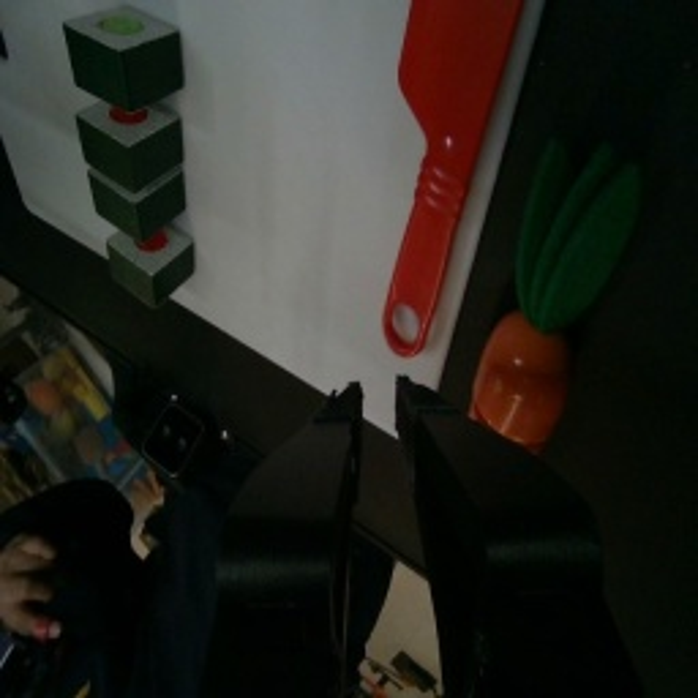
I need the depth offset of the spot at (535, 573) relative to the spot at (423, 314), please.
-13.4 centimetres
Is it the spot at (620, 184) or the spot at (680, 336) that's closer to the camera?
The spot at (620, 184)
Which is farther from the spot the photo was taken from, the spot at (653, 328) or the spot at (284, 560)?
The spot at (653, 328)
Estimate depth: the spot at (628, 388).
18.3 centimetres
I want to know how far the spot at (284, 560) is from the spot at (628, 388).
17.3 centimetres
